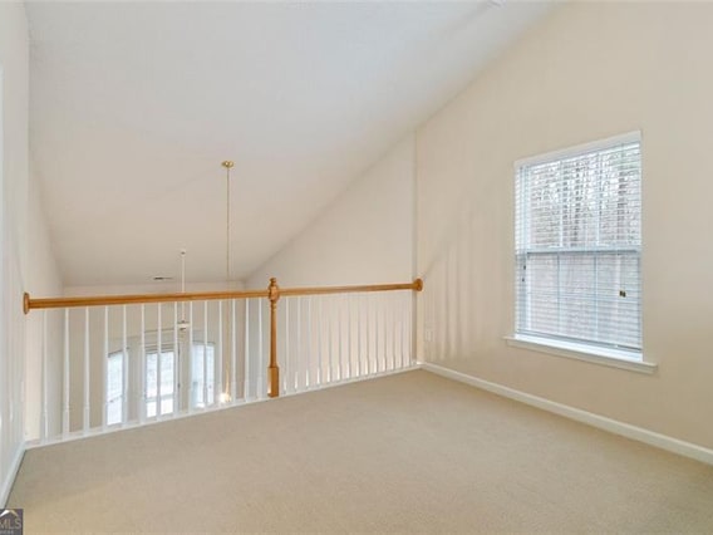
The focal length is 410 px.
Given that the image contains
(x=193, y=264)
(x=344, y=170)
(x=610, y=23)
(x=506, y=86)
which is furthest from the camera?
(x=193, y=264)

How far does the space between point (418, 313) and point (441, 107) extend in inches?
80.8

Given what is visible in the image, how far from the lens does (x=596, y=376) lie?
9.34 feet

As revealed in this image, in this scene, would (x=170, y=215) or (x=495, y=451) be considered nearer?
(x=495, y=451)

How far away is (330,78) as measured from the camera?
327 cm

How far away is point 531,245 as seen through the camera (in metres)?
3.29

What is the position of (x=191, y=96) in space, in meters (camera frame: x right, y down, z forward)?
(-1.27, -1.32, 3.14)

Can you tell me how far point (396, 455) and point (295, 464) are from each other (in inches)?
22.8

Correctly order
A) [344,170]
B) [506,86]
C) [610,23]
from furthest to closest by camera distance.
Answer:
1. [344,170]
2. [506,86]
3. [610,23]

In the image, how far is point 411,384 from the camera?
374 centimetres

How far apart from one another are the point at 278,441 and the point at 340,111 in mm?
2762

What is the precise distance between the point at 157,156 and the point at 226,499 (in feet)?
9.93

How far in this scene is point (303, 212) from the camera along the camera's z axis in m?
5.54

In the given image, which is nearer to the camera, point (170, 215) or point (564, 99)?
point (564, 99)

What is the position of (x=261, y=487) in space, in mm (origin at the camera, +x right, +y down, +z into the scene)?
(-472, 1095, 2034)

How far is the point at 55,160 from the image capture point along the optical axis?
3473 mm

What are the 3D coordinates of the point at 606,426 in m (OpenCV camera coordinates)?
(1.66, 1.05, 2.77)

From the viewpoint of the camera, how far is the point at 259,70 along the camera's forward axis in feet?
10.0

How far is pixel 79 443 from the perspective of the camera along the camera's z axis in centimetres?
248

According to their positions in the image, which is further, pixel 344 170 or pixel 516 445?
pixel 344 170

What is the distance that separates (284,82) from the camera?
10.5ft

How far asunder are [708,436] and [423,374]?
2141 mm

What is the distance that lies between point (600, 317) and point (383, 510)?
79.6 inches
